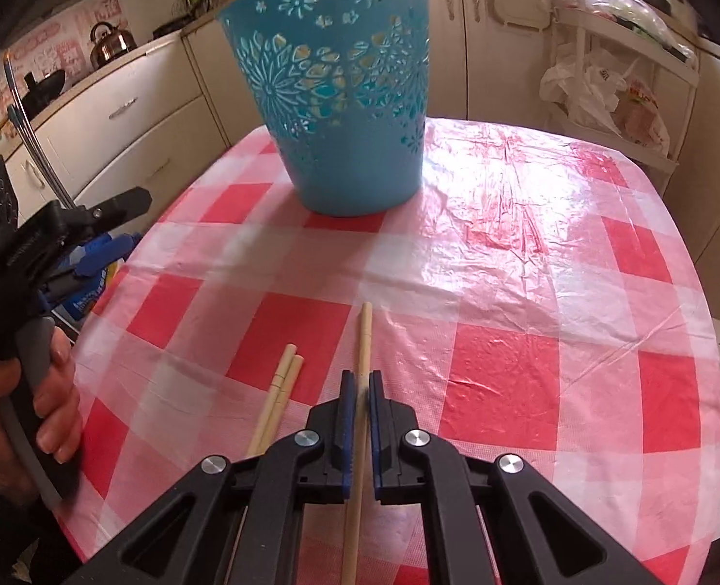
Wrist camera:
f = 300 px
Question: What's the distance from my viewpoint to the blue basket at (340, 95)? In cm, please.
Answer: Approximately 12.9 cm.

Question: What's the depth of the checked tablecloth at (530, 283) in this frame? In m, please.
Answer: 0.148 m from the camera.

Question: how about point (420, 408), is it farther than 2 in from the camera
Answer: yes

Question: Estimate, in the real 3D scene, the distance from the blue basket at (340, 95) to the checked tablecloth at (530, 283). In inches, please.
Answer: Somewhere around 5.7 in.

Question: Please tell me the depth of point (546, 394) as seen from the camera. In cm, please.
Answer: Around 11.2 cm.

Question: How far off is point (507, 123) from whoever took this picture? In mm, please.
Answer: Maybe 744 mm.

